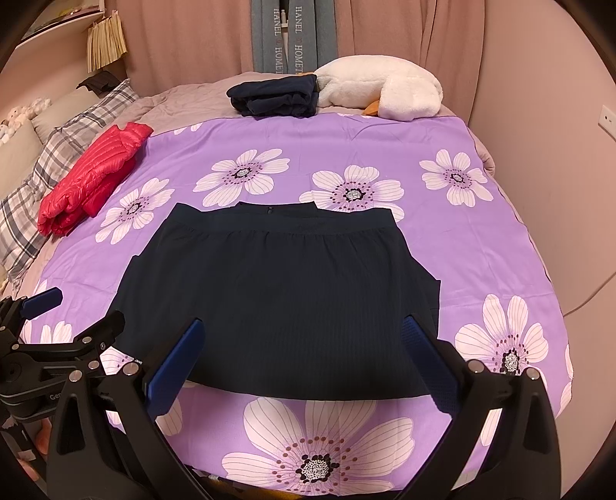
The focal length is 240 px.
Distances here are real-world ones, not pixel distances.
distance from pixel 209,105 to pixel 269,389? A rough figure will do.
110 centimeters
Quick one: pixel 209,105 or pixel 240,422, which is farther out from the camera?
Pixel 209,105
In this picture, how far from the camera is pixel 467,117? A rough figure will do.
109 centimeters
